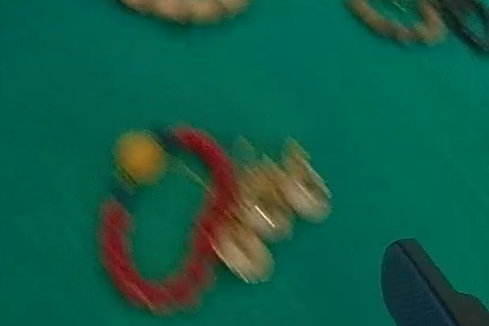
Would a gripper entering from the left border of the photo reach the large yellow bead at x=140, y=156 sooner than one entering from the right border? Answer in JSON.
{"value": "yes"}

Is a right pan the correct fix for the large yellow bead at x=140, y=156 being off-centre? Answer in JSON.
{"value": "no"}

